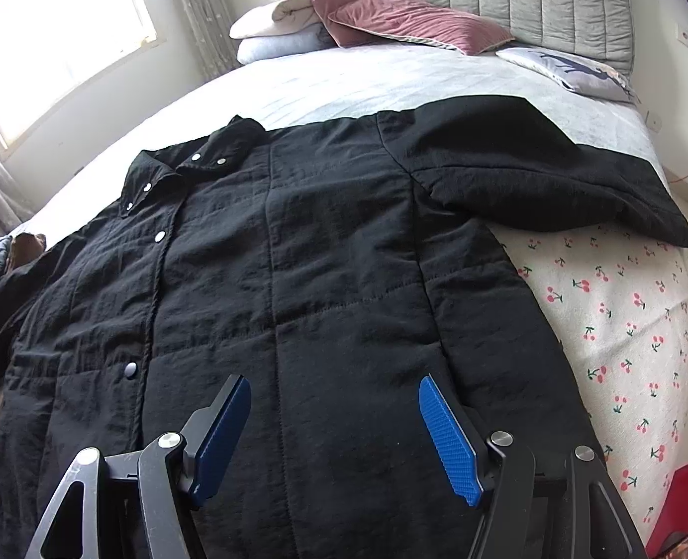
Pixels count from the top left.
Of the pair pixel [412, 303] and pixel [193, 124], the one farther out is pixel [193, 124].
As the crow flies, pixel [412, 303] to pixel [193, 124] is 28.1in.
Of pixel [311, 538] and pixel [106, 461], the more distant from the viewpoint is pixel [311, 538].
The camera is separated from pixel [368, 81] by 22.1in.
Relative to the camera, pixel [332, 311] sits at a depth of 7.5in.
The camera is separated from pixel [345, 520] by 4.1in.
